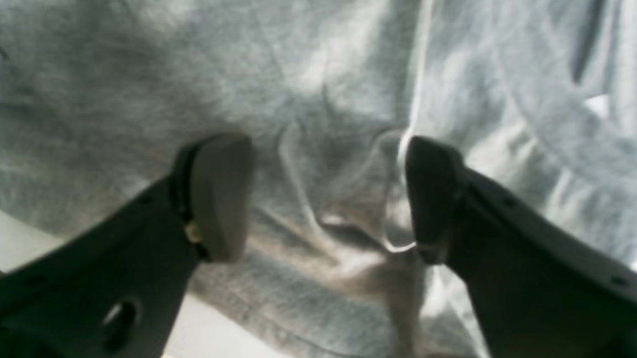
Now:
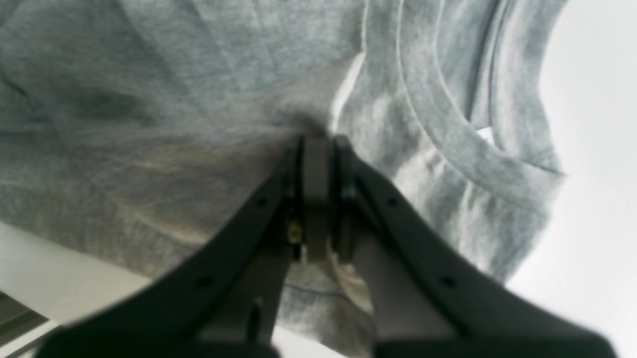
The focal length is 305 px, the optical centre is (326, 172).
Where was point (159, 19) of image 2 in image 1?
out of view
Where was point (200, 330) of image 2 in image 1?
on the gripper
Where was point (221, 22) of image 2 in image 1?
out of view
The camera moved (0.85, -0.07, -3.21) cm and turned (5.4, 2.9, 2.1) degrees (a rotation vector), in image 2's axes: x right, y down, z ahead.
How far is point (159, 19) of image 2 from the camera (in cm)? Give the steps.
In image 1: out of view, so can't triangulate
Depth by eye ≈ 12.2 cm
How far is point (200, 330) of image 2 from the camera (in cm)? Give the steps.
In image 1: it moves with the camera, so can't triangulate
Depth by eye ≈ 5.0 cm
